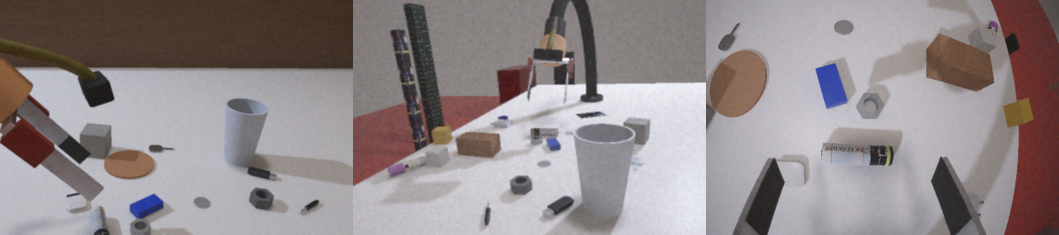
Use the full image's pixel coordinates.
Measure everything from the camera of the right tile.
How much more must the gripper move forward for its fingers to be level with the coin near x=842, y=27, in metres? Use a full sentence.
The axial distance from the jaws to the coin near x=842, y=27 is 0.177 m.

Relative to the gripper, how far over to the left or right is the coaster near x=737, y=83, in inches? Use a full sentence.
The lateral shift required before the jaws line up with the coaster near x=737, y=83 is 5.9 in left.

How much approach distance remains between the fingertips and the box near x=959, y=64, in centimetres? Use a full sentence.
The along-axis distance from the fingertips to the box near x=959, y=64 works out to 11.6 cm.

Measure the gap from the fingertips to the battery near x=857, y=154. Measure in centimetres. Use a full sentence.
From the end effector fingertips to the battery near x=857, y=154 it is 7.3 cm.

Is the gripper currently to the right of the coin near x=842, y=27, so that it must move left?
Yes.

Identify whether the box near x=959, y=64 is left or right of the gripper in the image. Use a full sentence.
The lateral correction needed for the box near x=959, y=64 is to the right.

